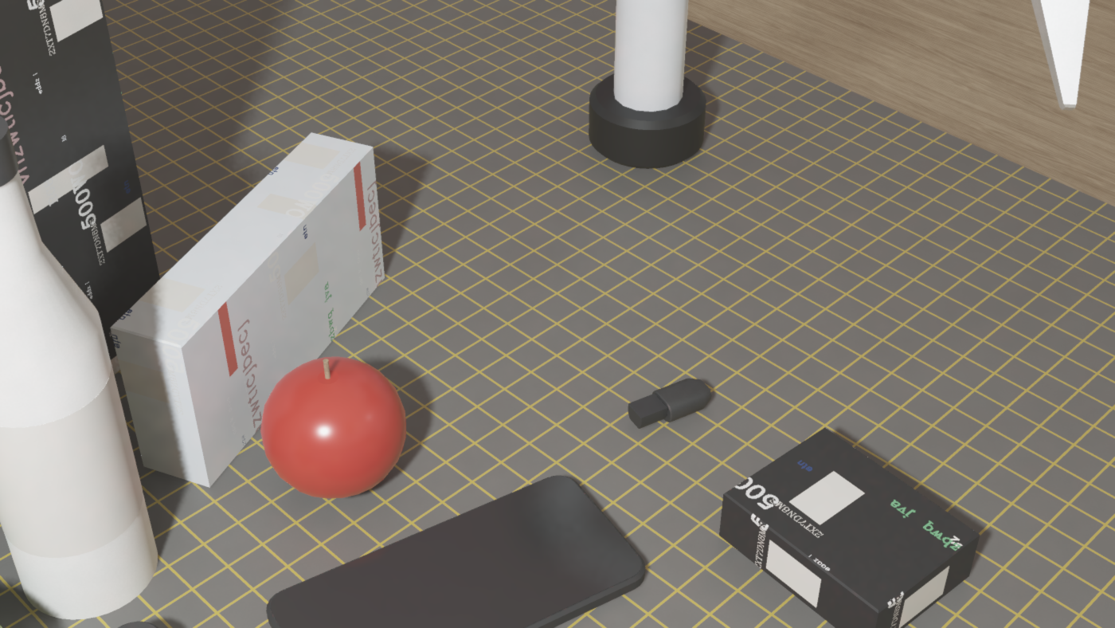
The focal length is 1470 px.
> Depth estimate for the plug seen at [670, 402], please.
about 74.1 centimeters
> How far is the phone seen at [478, 570] from me, looking through this camera?
about 66.0 centimeters
> Say how far the box seen at [847, 535] is from the plug seen at [670, 402].
about 12.8 centimeters
